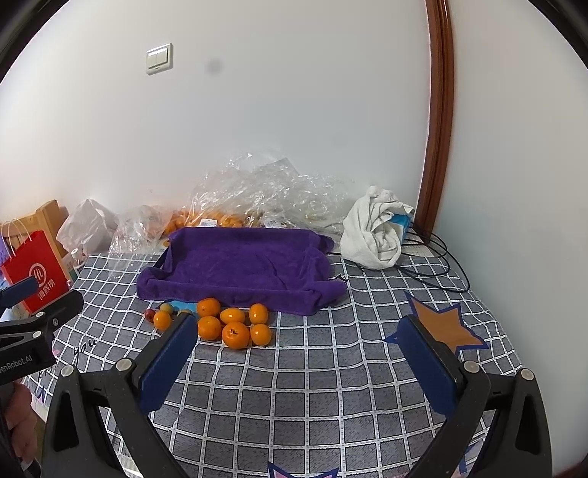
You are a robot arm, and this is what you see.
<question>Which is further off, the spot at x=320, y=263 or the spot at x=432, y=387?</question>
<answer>The spot at x=320, y=263.</answer>
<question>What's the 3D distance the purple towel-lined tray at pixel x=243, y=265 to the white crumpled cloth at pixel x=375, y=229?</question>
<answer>0.294 metres.</answer>
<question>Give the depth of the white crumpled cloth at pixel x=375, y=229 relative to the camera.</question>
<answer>0.494 metres.</answer>
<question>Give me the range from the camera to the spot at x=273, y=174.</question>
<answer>0.624 metres.</answer>
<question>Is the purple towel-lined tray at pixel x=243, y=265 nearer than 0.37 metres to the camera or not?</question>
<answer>No.</answer>
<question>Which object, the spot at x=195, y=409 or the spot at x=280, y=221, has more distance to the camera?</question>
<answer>The spot at x=280, y=221.</answer>
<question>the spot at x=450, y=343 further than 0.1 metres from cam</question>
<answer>Yes.</answer>
